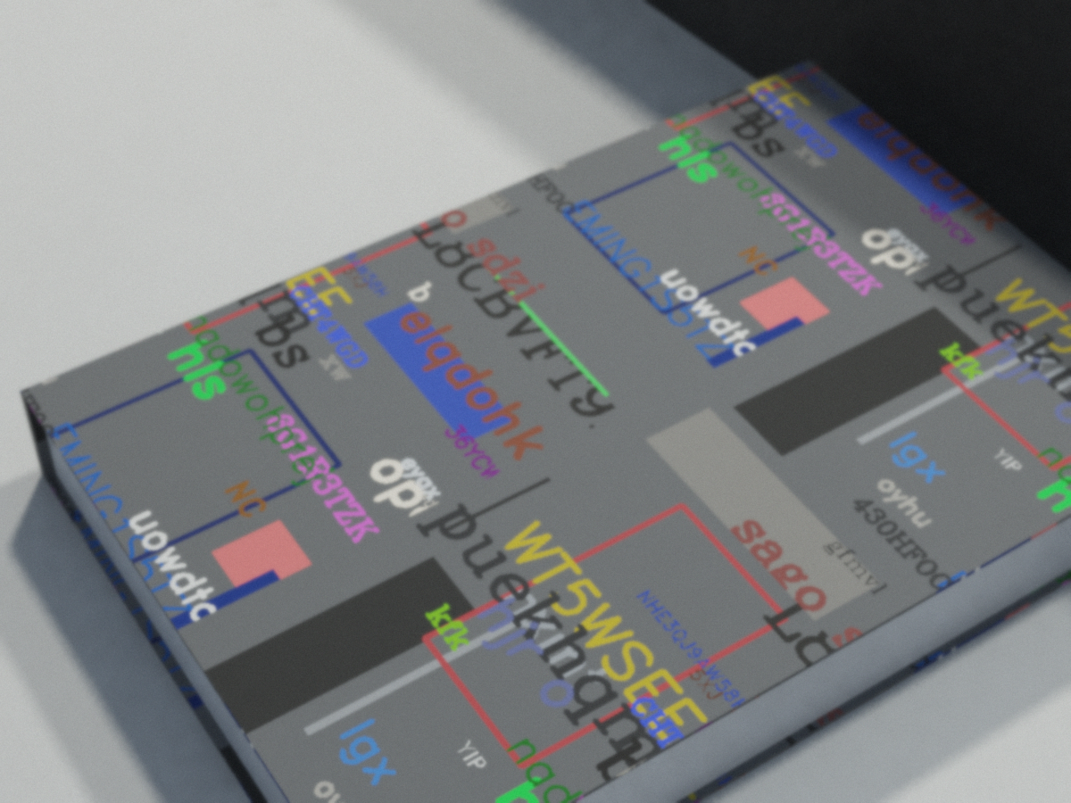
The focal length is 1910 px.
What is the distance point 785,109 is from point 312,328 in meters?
0.11

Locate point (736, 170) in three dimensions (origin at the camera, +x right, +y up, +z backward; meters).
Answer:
(0.038, 0.044, -0.364)

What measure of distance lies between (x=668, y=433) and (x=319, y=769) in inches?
3.31

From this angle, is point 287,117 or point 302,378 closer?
point 302,378

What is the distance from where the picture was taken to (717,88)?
16.44 inches

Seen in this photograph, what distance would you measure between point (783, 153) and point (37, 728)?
17.4 cm

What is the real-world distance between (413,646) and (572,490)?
40mm

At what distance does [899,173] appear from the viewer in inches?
14.34

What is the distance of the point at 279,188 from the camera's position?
1.288ft

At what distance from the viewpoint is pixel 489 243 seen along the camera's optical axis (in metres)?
0.35

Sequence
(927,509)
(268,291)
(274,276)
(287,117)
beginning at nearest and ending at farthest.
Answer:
(927,509), (268,291), (274,276), (287,117)

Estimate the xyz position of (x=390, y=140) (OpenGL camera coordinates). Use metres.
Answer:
(-0.031, 0.055, -0.404)

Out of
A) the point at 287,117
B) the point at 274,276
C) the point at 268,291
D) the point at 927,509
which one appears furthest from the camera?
the point at 287,117

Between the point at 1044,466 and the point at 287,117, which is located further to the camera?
the point at 287,117

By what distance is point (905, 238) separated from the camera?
0.35m

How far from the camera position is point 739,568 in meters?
0.30

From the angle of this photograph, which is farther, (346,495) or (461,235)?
(461,235)

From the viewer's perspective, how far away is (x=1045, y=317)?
1.109ft

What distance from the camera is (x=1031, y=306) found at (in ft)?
1.11

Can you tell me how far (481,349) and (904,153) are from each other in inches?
3.83

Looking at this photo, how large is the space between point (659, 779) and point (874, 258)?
0.368 feet

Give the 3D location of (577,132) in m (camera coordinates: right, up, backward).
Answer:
(0.009, 0.057, -0.407)

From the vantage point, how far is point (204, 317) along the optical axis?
0.34 meters
